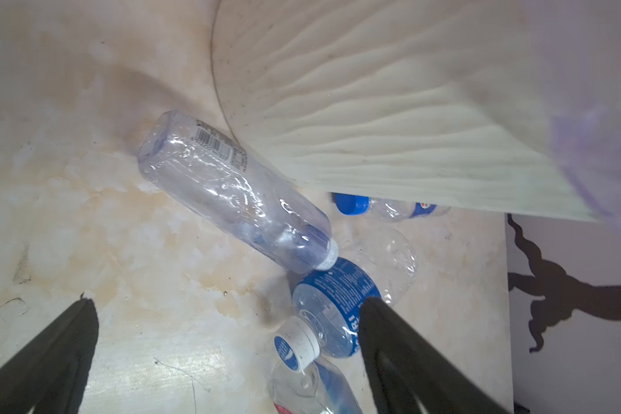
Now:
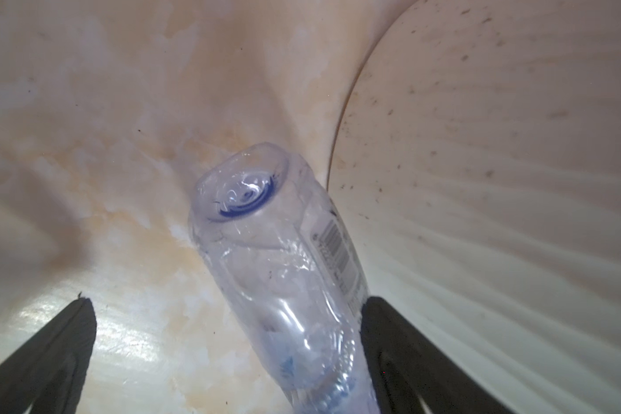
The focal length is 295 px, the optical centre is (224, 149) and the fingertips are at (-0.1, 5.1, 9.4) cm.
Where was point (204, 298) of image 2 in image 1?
[180, 219]
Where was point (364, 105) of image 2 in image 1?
[219, 65]
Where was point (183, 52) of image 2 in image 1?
[98, 91]
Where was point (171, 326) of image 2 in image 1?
[167, 242]
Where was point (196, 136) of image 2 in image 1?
[128, 130]
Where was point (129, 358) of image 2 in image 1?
[151, 269]
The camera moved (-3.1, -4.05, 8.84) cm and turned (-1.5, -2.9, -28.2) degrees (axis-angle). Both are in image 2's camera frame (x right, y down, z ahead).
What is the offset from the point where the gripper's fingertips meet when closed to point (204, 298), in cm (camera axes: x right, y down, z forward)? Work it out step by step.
Match in image 1: (180, 219)
Lens distortion: small
Corrected for the turn = (180, 219) rotated by (1.5, 2.9, 28.2) degrees = (169, 186)
Disparity in y = 186 − 298 = -112 px
Pixels from centre = 186 − 149 = 37 px
Depth = (focal length × move down − pixels from centre × move ahead) / disparity = (295 × (-4.05) − 37 × 8.84) / (-112) = (-1194.75 − 327.08) / (-112) = -1521.83 / (-112) = 13.6 cm
Right of the camera ≈ -0.9 cm
Down from the camera ≈ 6.4 cm
From the fingertips = (right, down, depth) − fingertips = (-0.9, 6.4, 13.6) − (-0.1, 5.1, 9.4) = (-0.8, 1.3, 4.2) cm
Between the fingers? no
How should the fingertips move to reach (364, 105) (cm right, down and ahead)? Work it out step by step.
Match in image 1: (219, 65)
Lens distortion: small
Corrected for the turn = (219, 65) rotated by (1.5, 2.9, 28.2) degrees = (276, 68)
Disparity in x = 276 − 364 = -88 px
Pixels from centre = 276 − 224 = 52 px
Depth = (focal length × move right − pixels from centre × move ahead) / disparity = (295 × (-3.1) − 52 × 8.84) / (-88) = (-914.5 − 459.68) / (-88) = -1374.18 / (-88) = 15.6 cm
Right of the camera = (x − centre x) × depth / focal length = (364 − 224) × 15.6 / 295 = 7.4 cm
Down from the camera = (y − centre y) × depth / focal length = (105 − 149) × 15.6 / 295 = -2.3 cm
From the fingertips = (right, down, depth) − fingertips = (7.4, -2.3, 15.6) − (-0.1, 5.1, 9.4) = (7.5, -7.4, 6.2) cm
Between the fingers? no
